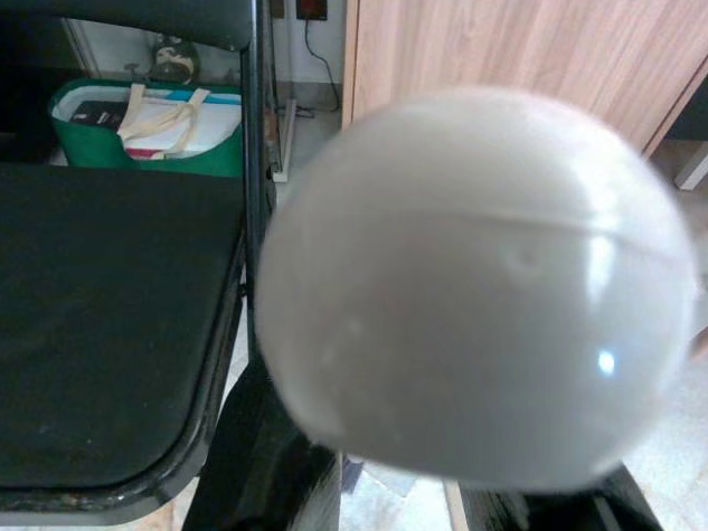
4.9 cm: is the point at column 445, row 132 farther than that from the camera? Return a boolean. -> True
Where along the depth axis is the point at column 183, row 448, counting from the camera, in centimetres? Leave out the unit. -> 35
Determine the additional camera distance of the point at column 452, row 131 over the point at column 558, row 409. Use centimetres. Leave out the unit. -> 3
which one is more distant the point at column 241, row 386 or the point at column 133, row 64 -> point at column 133, row 64
